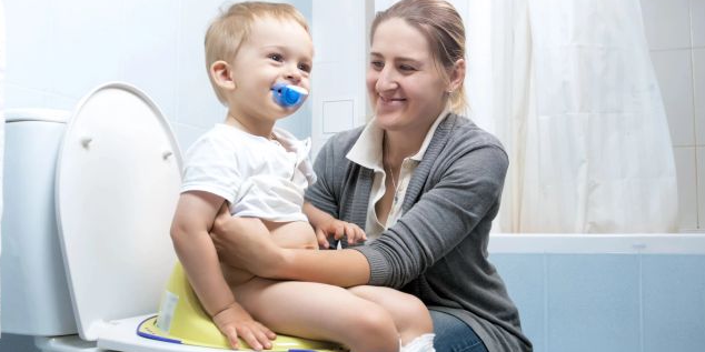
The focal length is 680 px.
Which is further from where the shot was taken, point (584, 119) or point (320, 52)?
point (320, 52)

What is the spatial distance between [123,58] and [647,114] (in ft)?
4.03

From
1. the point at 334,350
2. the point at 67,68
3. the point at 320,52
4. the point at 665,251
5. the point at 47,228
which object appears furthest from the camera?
the point at 320,52

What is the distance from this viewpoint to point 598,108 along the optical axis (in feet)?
5.49

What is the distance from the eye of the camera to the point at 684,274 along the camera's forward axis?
1.50m

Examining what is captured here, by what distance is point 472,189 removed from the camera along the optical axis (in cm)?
98

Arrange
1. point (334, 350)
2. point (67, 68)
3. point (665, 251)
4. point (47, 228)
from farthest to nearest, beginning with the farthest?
1. point (665, 251)
2. point (67, 68)
3. point (47, 228)
4. point (334, 350)

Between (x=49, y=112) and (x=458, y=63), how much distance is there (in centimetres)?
64

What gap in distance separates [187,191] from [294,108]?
213mm

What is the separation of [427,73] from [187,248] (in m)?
0.49

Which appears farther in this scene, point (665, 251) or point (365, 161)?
point (665, 251)

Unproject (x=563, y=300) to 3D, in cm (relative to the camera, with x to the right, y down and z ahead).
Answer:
(48, 28, 155)

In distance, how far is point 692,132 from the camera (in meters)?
2.23

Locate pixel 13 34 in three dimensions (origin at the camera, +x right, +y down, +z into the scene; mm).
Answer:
(-513, -214, 1019)

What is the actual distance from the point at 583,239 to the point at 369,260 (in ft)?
2.71

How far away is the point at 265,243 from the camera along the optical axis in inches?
32.8

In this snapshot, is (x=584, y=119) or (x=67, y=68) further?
(x=584, y=119)

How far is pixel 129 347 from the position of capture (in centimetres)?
82

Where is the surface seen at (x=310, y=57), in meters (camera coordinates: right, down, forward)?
(-0.06, -0.18, 1.02)

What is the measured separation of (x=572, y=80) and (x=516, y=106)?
0.50 feet

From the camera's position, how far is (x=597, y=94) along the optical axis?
5.51 ft

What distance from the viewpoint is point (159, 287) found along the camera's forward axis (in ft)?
3.57

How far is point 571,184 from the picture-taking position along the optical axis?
167 centimetres
